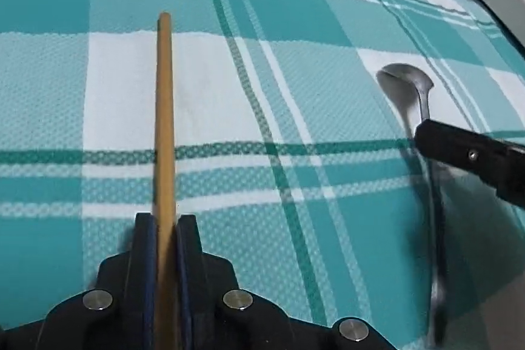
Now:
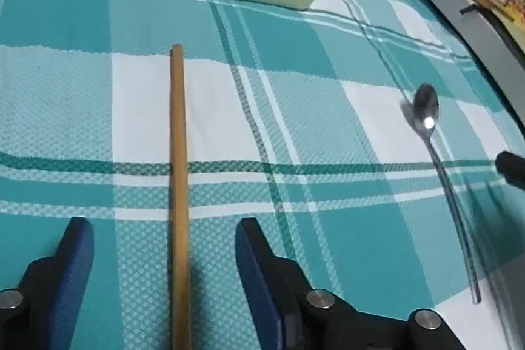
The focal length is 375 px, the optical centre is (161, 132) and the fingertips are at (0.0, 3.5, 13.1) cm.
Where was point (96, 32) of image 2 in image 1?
[74, 13]
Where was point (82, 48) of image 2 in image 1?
[58, 30]
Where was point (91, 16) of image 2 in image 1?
out of view
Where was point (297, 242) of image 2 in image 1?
[311, 237]
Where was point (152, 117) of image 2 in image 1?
[133, 99]
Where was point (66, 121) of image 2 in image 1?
[33, 109]
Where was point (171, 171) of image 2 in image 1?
[154, 159]
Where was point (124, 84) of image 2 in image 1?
[102, 65]
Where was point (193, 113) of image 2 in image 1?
[182, 92]
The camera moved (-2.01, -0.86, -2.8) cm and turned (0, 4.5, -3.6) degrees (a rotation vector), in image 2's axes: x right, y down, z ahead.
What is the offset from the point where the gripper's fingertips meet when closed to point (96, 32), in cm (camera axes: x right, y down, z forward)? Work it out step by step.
Same point in image 1: (74, 13)
Lens distortion: small
Corrected for the turn = (74, 13) rotated by (0, -4.5, 3.6) degrees = (50, 4)
Disparity in x = 50 − 96 = -46 px
Pixels from centre = 50 − 161 = -111 px
Depth = (focal length × move right − pixels from centre × move ahead) / disparity = (375 × (-2.01) − (-111) × (-2.8)) / (-46) = (-753.75 − 310.8) / (-46) = -1064.55 / (-46) = 23.1 cm
Right of the camera ≈ -4.1 cm
Down from the camera ≈ -6.3 cm
From the fingertips = (right, down, depth) − fingertips = (-4.1, -6.3, 23.1) − (0.0, 3.5, 13.1) = (-4.1, -9.8, 10.0) cm
Between the fingers? no
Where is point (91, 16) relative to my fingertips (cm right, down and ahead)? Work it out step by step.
Same point in image 1: out of view, so can't triangulate
Estimated depth ≈ 23.3 cm
Right of the camera ≈ -4.5 cm
Down from the camera ≈ -7.5 cm
From the fingertips = (right, down, depth) − fingertips = (-4.5, -7.5, 23.3) − (0.0, 3.5, 13.1) = (-4.5, -11.0, 10.2) cm
Between the fingers? no
